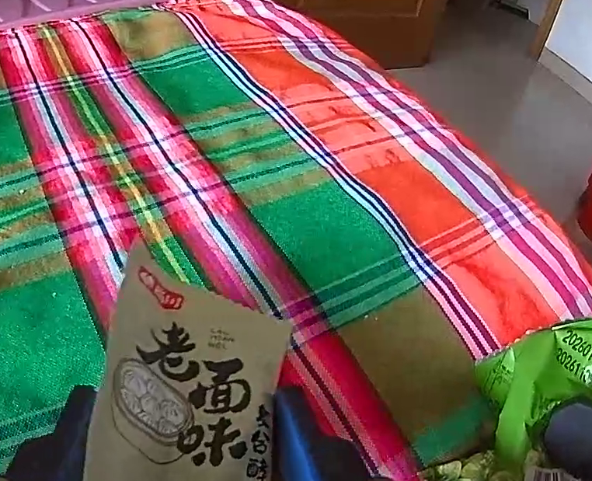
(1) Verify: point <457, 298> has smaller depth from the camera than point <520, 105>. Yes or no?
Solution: yes
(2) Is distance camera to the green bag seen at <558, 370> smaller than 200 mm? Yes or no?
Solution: yes
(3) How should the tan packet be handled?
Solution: Grip it gently so that the thin packaging doesn't tear or burst.
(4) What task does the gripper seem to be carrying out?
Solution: It seems to be picking up or moving a small packet above a cloth-covered surface.
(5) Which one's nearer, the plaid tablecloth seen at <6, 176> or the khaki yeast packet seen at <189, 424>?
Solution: khaki yeast packet
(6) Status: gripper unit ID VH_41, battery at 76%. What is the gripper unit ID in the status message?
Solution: The gripper unit ID is VH_41.
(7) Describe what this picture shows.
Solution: A dark gripper is at a tan packet with Chinese writing over a colourful plaid cloth, with a bright green bag at the right and a grey floor behind.
